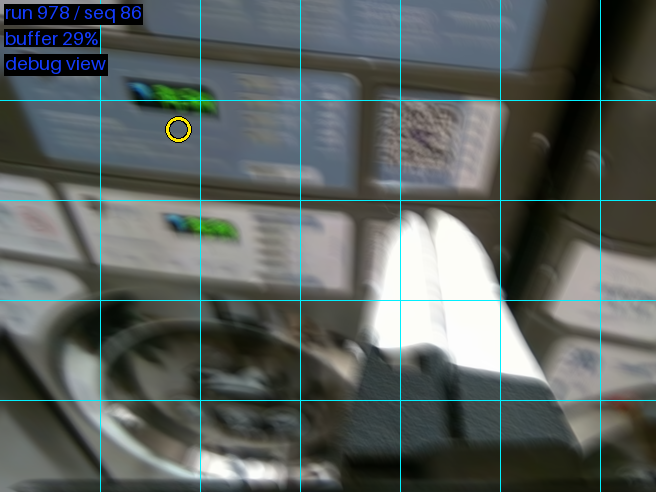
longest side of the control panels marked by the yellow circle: 11.5 inches
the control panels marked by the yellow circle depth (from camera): 15.2 inches
